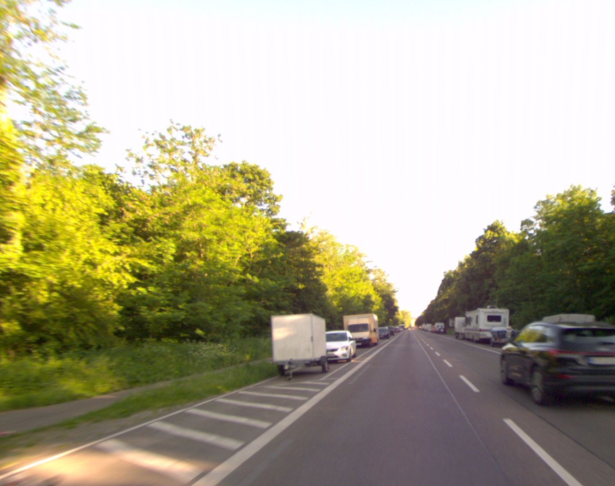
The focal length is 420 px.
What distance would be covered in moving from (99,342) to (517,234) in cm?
5969

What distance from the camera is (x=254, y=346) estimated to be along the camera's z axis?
82.0ft

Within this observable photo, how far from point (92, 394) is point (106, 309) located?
8450mm

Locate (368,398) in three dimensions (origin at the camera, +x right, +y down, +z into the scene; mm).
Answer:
(1434, 3619, 9380)

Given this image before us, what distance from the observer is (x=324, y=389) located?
37.0 ft

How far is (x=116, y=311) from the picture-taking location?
20078 millimetres

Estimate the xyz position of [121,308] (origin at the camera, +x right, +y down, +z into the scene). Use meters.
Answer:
(-7.84, 3.08, 20.84)

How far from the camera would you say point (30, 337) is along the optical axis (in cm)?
1700

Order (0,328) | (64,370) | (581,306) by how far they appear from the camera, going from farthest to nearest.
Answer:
1. (581,306)
2. (0,328)
3. (64,370)

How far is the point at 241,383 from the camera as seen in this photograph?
42.6 feet

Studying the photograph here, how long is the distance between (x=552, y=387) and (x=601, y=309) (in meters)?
30.5

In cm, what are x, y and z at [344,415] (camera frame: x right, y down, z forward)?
(69, 326, 762)

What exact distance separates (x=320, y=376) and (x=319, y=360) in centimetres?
63

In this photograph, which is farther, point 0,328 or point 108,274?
point 108,274

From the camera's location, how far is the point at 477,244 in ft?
216

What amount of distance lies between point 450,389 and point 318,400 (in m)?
3.37

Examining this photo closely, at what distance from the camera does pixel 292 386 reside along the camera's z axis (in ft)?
41.5

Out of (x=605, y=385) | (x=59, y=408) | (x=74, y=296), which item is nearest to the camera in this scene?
(x=605, y=385)

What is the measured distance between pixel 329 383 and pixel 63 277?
433 inches

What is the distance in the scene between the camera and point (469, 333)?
39067 mm

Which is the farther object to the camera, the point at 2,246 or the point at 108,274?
the point at 108,274

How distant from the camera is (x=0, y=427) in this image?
31.2ft

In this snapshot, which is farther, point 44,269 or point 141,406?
point 44,269
